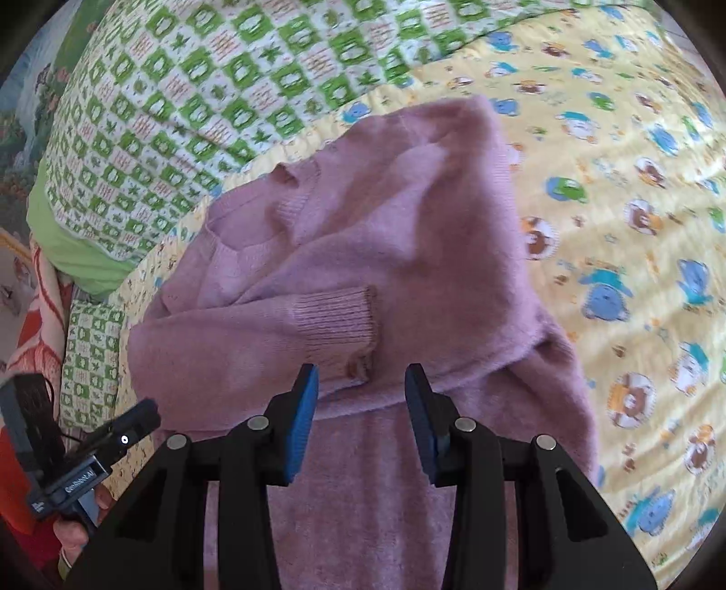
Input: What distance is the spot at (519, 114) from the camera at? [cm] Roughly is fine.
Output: Close to 17 cm.
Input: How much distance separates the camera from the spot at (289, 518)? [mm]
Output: Maybe 179 mm.
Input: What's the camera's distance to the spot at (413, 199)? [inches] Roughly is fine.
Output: Its depth is about 7 in.
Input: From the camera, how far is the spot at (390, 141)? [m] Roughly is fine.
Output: I'd estimate 0.20 m.
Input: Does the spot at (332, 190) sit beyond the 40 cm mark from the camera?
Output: no
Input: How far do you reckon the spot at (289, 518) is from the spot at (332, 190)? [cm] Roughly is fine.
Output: Best guess: 29 cm.
